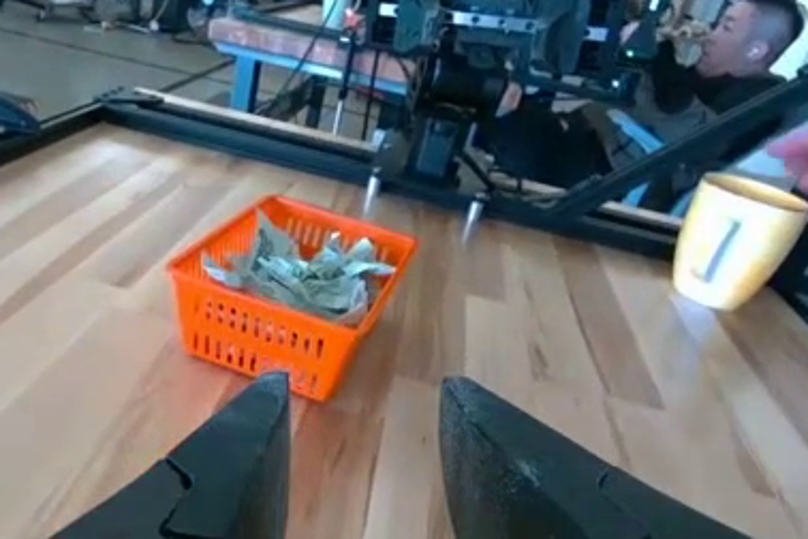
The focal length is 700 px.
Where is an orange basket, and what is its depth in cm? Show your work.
Pixel: (246, 332)
Edge pixels: (183, 252), (373, 322)
Apparent span = √((373 − 183)² + (322 − 252)²) = 202 px
True span ≈ 11.4 cm
Distance = focal length × true span / apparent span = 700 × 11.4 / 202 = 39.5 cm
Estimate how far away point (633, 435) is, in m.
0.411
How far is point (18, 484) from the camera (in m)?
0.293
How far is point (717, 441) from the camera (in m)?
0.420
